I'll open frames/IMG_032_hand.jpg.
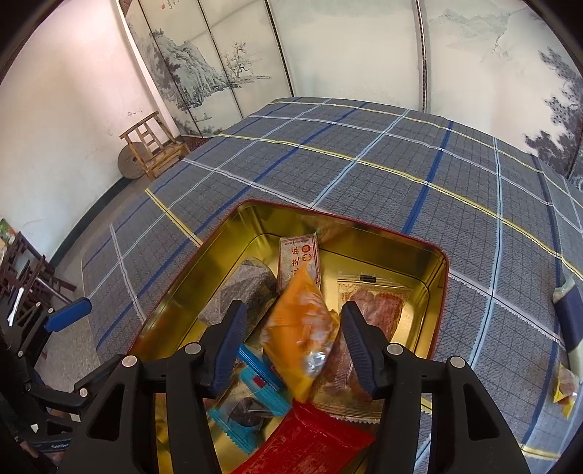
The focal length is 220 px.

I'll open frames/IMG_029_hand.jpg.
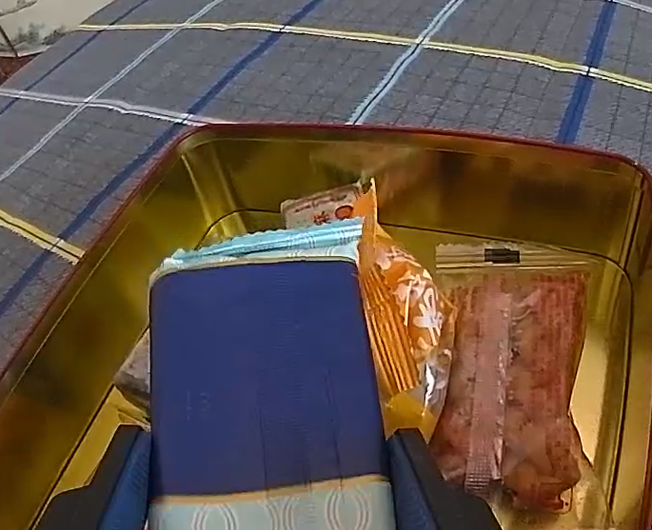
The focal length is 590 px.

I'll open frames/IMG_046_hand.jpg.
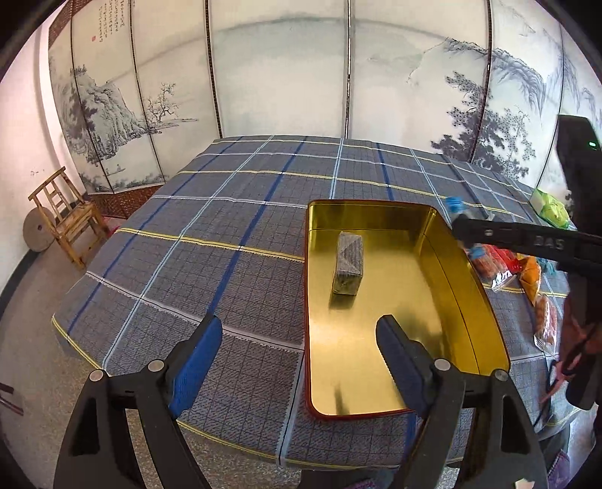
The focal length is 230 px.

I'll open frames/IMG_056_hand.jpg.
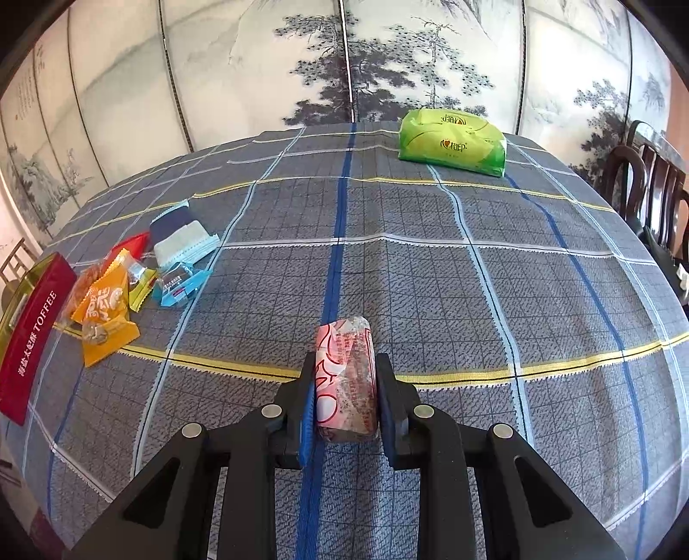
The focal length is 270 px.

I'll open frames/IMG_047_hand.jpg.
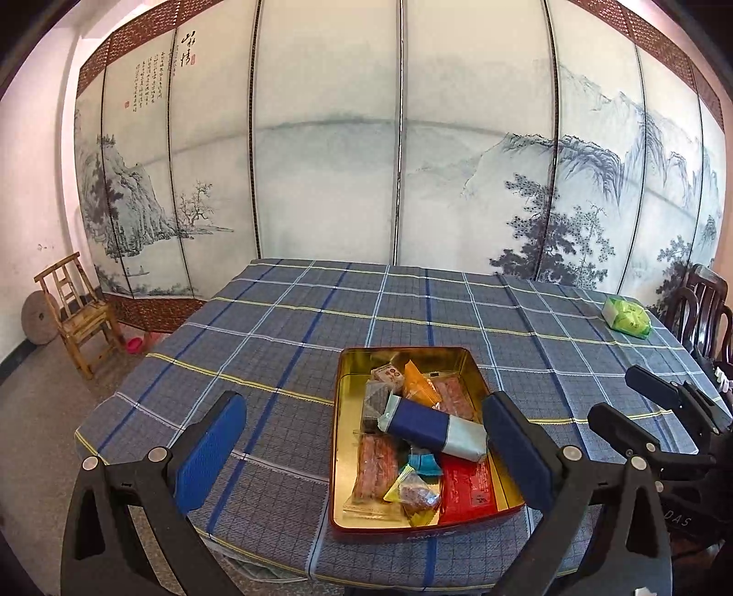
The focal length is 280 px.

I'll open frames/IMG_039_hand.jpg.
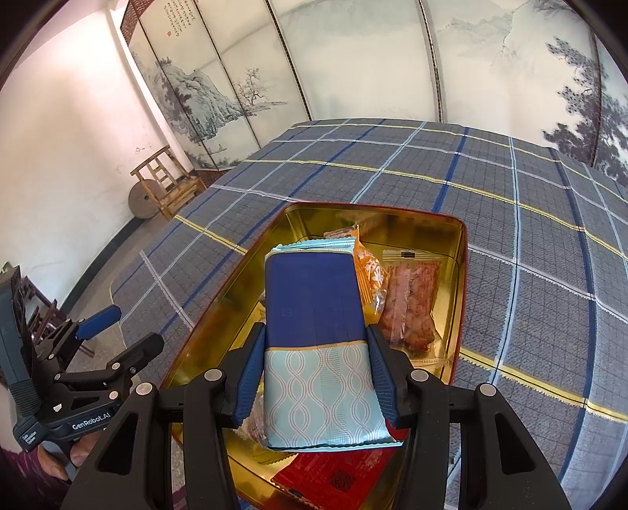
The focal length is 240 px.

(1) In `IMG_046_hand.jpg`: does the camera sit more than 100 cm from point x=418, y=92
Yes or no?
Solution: No
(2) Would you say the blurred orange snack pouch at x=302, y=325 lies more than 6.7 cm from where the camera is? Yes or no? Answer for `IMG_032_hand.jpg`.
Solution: Yes
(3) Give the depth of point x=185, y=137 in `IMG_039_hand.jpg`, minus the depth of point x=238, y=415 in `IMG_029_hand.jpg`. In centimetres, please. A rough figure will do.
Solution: 134
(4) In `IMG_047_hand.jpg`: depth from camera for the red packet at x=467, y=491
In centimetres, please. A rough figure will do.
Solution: 22
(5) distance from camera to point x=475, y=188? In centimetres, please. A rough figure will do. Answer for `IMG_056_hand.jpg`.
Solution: 24
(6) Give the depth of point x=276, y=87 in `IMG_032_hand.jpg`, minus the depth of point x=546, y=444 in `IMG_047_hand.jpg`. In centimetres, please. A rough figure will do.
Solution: 68
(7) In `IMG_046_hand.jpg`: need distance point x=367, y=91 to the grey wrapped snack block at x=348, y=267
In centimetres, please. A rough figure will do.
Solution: 70
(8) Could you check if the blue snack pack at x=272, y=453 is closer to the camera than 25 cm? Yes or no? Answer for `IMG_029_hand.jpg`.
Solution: Yes
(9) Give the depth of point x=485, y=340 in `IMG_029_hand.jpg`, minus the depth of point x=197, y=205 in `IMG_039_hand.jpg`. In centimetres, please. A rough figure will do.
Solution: -28
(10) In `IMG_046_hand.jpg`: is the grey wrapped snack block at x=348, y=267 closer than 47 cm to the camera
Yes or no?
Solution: Yes
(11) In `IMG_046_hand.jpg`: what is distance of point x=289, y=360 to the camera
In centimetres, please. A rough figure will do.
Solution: 19
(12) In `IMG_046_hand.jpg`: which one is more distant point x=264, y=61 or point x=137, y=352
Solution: point x=264, y=61
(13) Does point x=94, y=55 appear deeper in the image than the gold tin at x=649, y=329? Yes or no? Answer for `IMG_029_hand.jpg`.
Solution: Yes
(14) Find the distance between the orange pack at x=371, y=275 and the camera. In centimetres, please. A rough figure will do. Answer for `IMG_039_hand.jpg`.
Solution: 16
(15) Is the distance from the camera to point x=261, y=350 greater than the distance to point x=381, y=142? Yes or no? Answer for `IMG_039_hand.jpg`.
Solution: No
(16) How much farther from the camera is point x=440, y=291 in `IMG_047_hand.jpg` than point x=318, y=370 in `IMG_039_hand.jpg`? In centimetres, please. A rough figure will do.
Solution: 53
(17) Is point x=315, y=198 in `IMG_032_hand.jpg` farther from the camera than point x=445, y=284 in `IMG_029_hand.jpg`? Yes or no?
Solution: Yes
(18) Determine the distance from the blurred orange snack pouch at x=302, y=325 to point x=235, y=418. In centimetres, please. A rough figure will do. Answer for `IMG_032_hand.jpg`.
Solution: 8
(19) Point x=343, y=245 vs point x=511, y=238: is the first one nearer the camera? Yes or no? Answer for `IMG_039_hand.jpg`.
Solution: Yes
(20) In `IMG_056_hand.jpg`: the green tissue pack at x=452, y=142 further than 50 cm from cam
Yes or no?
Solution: No
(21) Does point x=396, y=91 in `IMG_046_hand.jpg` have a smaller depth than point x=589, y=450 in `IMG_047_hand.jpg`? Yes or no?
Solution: No
